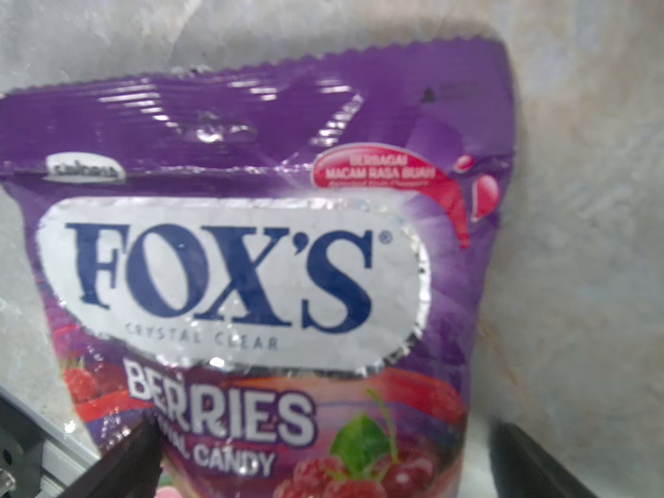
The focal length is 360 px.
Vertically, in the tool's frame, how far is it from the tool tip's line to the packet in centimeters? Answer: Up 5.8 cm
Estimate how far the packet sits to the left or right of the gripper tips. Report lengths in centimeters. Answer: Left 1.3 cm
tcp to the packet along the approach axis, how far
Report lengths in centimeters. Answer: Approximately 0.9 cm
